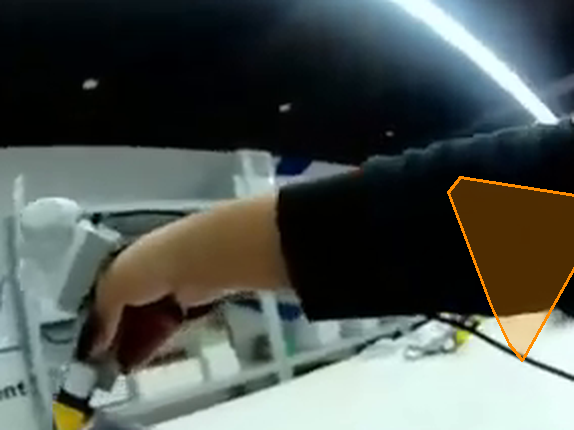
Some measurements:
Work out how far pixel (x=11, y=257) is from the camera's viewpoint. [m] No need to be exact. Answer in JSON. {"answer_m": 2.4}
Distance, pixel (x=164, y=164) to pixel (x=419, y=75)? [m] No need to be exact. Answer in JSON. {"answer_m": 2.4}
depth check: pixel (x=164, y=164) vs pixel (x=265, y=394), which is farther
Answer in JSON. {"answer": "pixel (x=164, y=164)"}
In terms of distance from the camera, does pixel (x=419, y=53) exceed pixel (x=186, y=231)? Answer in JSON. {"answer": true}
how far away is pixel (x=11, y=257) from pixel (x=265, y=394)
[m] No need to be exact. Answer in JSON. {"answer_m": 2.2}
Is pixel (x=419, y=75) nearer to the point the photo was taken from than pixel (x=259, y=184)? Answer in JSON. {"answer": false}
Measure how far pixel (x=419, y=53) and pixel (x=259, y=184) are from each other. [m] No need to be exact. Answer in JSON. {"answer_m": 1.8}
